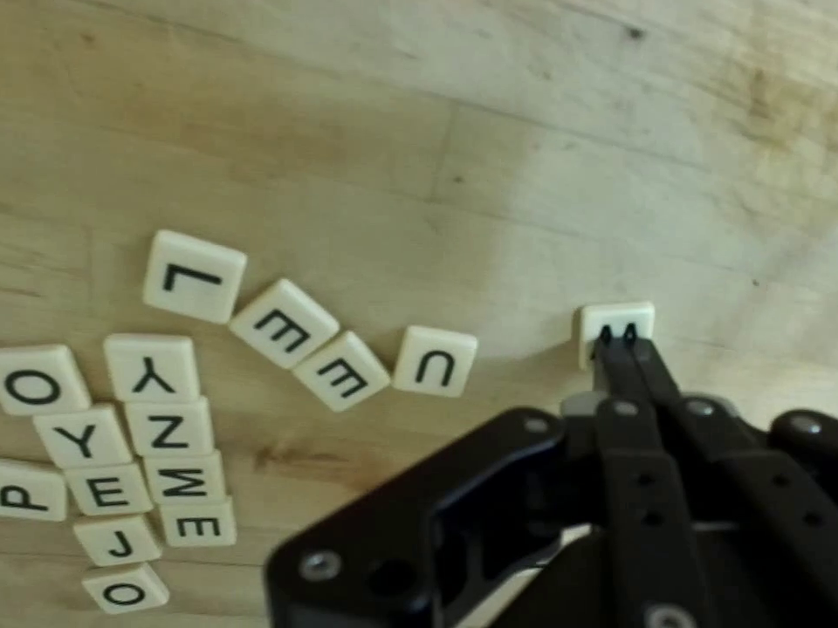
Query: How much jaw opening does the pale block at x=285, y=325 require?
Result: 1.8 centimeters
Query: I need the actual distance from the pale block at x=285, y=325 to the whitish block at x=33, y=373, not the on-screen one.
Result: 6.0 centimeters
